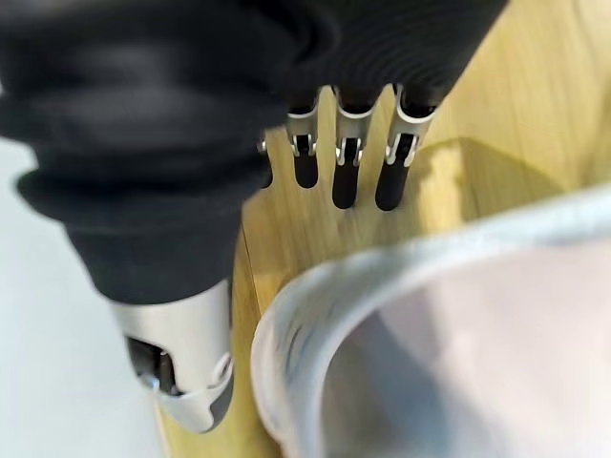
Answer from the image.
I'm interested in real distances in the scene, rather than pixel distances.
Distance of the spot at pixel 532,134 relative to the spot at pixel 191,281?
=> 6.8in
Need depth of the spot at pixel 500,209 from the camera.
=> 5.9in
distance camera the spot at pixel 402,138
=> 4.6in
What is the distance between the camera and the spot at pixel 484,105?
=> 5.7in
How far into the scene is the spot at pixel 365,58, counting from the camera?
=> 2.4in
What distance separates the spot at pixel 558,169 from the camera?
=> 5.7in
